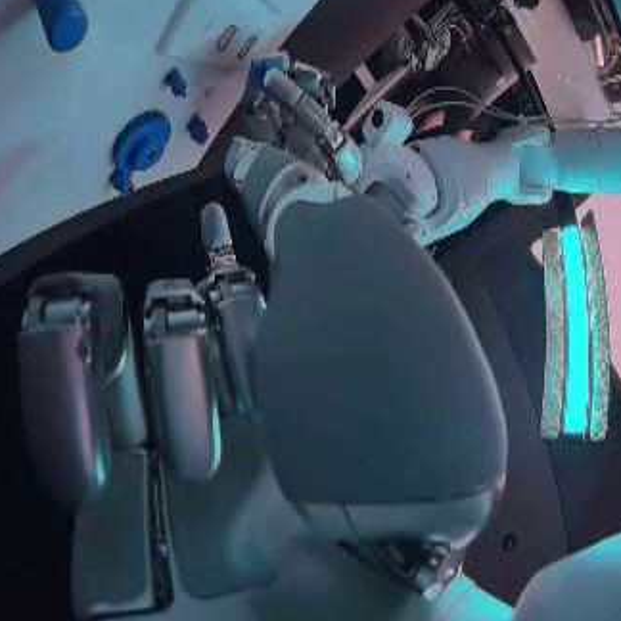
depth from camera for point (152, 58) 0.124 metres
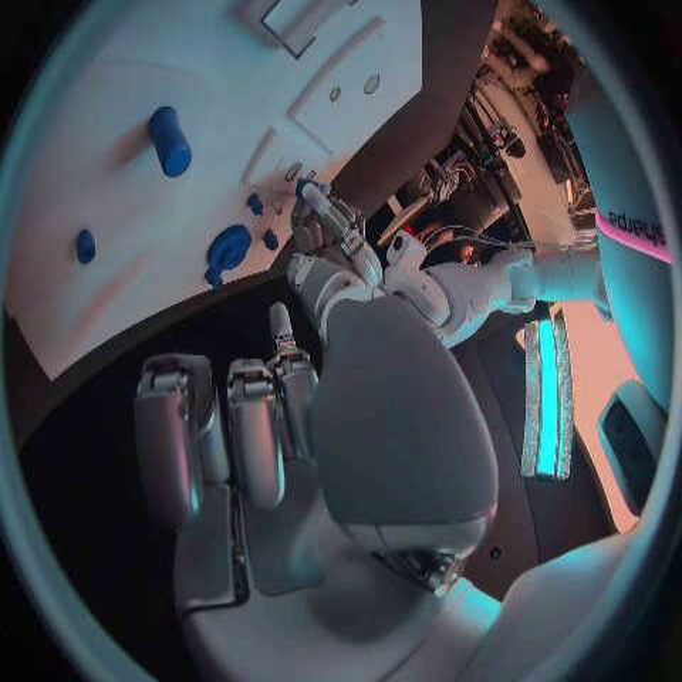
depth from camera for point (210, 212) 0.152 metres
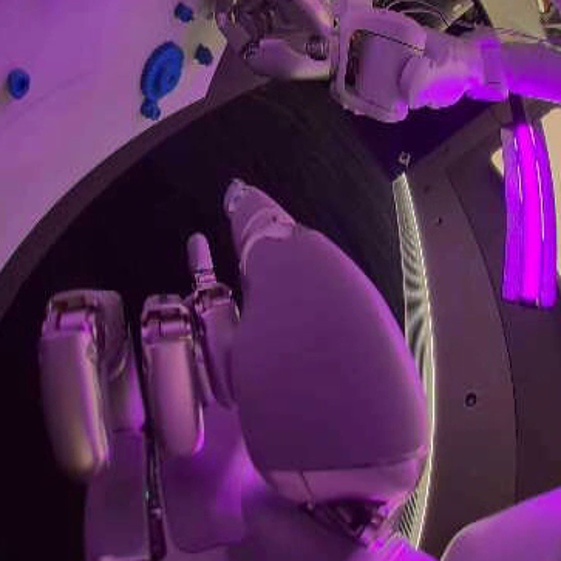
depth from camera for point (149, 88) 0.162 metres
